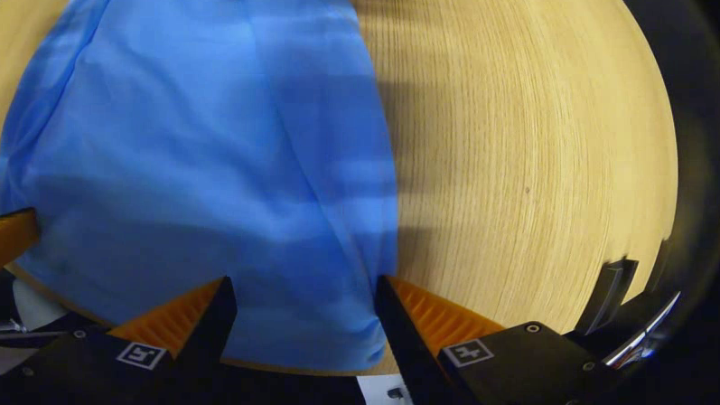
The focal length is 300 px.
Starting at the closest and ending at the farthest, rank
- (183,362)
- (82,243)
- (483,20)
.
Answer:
(183,362)
(82,243)
(483,20)

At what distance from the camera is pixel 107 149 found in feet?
0.382

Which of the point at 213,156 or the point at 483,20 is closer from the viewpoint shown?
the point at 213,156

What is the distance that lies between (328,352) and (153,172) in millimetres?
152

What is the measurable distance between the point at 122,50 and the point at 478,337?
24.7 cm

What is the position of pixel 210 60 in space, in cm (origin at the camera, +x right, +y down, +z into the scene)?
(-7.9, -8.6, 12.3)

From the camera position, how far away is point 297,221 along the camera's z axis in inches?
5.47

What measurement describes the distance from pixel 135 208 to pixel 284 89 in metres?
0.112

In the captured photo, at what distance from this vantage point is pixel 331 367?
152 millimetres

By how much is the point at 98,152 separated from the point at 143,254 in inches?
2.93

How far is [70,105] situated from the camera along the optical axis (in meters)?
0.103

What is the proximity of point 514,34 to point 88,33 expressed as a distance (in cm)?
29.9

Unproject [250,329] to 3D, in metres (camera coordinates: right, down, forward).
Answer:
(-0.057, 0.085, 0.143)

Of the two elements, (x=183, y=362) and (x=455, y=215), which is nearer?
(x=183, y=362)

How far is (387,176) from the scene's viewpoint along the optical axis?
14.5 cm

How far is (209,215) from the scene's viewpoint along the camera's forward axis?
0.132m

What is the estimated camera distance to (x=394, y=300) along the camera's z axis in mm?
132

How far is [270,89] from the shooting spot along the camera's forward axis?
13.2 centimetres

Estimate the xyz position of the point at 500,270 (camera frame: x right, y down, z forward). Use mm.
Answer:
(85, 48, 156)

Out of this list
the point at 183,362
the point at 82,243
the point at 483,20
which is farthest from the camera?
the point at 483,20

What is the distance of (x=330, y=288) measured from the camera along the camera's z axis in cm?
14.4

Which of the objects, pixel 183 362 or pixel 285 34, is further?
pixel 285 34

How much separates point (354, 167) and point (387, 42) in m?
0.085
